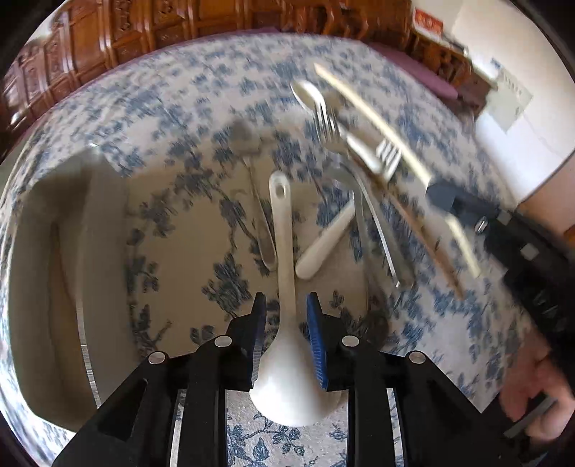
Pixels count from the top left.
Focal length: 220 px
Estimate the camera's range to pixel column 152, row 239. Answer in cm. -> 14.6
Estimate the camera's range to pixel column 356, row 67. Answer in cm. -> 31.0
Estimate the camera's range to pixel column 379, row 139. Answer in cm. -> 21.5
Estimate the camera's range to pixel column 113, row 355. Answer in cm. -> 8.4
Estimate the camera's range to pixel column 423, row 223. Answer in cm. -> 17.5
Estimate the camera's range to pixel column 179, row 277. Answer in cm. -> 13.8
